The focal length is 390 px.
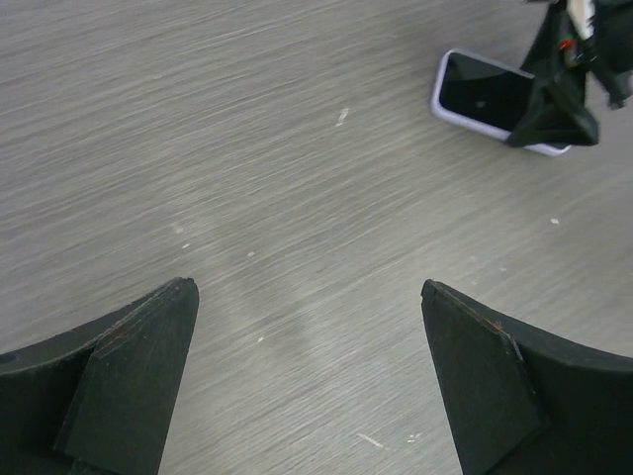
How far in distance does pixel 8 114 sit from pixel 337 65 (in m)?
0.30

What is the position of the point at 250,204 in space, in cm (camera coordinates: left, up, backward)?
(5.9, 3.1, -34.6)

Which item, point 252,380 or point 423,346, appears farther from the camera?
point 423,346

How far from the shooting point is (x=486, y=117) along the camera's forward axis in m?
0.39

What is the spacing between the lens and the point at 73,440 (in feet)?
0.24

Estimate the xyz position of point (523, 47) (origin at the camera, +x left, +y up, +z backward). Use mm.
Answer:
(-230, 214, -428)

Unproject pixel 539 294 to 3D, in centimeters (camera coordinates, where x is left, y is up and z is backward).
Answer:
(-21.4, -5.3, -37.1)

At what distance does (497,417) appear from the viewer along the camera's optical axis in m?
0.09

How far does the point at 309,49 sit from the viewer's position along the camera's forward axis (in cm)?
38.5

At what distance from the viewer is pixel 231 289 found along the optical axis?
329 mm

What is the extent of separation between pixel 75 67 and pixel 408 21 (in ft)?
1.09

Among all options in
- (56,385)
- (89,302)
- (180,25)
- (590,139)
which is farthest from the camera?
(180,25)

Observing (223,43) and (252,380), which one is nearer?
(252,380)

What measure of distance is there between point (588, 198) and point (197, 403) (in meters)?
0.43

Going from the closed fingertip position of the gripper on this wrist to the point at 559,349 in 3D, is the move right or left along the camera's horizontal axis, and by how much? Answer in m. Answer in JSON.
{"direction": "right", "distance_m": 0.053}

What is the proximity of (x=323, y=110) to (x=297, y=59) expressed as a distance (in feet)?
0.19

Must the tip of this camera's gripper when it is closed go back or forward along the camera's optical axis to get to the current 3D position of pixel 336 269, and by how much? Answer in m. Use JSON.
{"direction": "forward", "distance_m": 0.196}

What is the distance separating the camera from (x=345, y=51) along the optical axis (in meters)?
0.39

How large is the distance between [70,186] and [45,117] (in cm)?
6.8

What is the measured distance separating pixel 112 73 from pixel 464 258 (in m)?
0.37

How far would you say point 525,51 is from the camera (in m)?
0.43

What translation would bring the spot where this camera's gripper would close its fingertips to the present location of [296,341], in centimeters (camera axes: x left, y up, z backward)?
(1.5, -6.8, -17.9)

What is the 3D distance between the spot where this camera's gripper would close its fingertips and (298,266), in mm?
192

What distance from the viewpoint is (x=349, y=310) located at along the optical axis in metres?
0.34

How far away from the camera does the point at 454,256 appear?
14.38 inches

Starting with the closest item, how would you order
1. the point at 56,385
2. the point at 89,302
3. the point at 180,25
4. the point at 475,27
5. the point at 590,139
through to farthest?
the point at 56,385, the point at 89,302, the point at 590,139, the point at 180,25, the point at 475,27

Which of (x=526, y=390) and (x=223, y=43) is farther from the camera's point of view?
(x=223, y=43)
